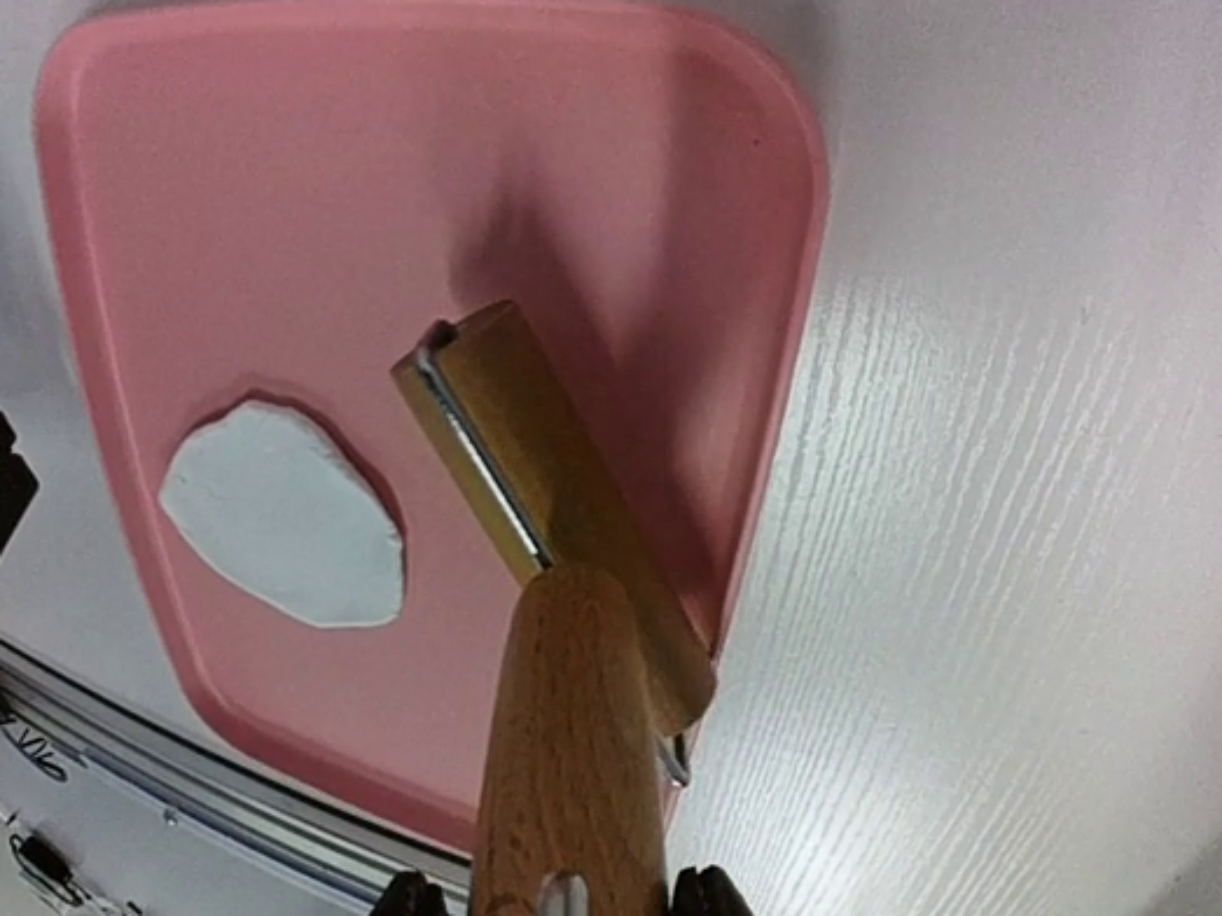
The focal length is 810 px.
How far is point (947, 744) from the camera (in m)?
0.209
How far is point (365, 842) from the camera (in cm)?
35.9
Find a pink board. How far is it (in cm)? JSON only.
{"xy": [290, 183], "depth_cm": 18.3}
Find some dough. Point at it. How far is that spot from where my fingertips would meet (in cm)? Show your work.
Where the fingertips would meet: at (589, 897), depth ≈ 9.4 cm
Dough: at (265, 494), depth ≈ 24.2 cm
Ahead = object depth - fingertip depth = 24.2 - 9.4 = 14.8 cm
Right of the fingertips ≈ -9.9 cm
Down from the fingertips ≈ -5.1 cm
Distance = sqrt(ahead^2 + right^2 + down^2) = sqrt(14.8^2 + (-9.9)^2 + (-5.1)^2) = 18.5 cm
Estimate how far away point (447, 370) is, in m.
0.150
